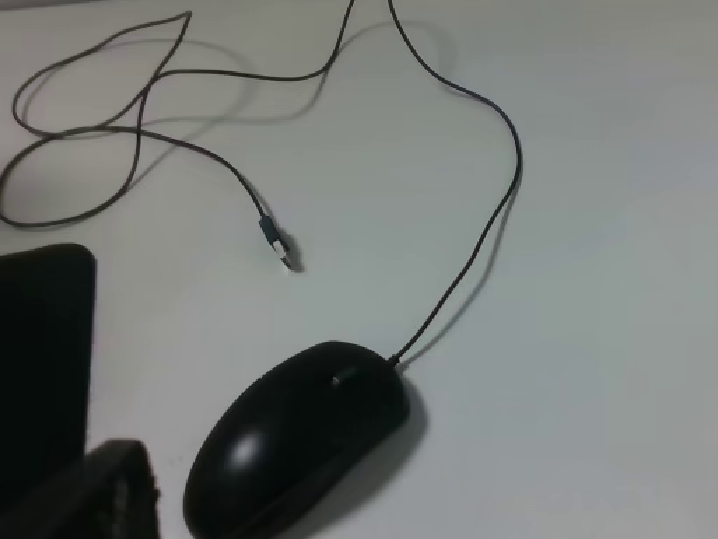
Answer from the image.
1. Is the gripper's left side, from the camera's view, the side facing the black mouse?
yes
2. Which side of the black mouse is its far side from the gripper, right or left, as the camera sees it?
left
